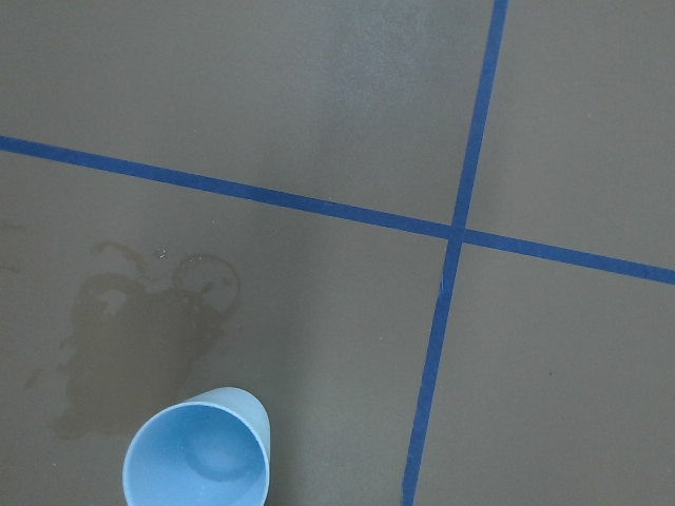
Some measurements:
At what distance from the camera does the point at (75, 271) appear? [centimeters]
34 cm
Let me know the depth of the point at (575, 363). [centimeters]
34 cm
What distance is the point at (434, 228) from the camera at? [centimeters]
34 cm
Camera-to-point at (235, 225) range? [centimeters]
34 cm
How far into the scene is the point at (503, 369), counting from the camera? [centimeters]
34 cm
